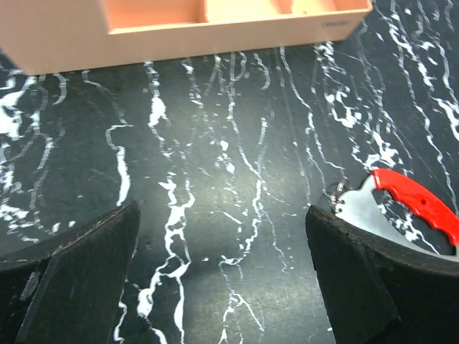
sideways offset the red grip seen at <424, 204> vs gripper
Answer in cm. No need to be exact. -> 20 cm right, approximately.
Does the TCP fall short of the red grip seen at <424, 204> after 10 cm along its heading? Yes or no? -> No.
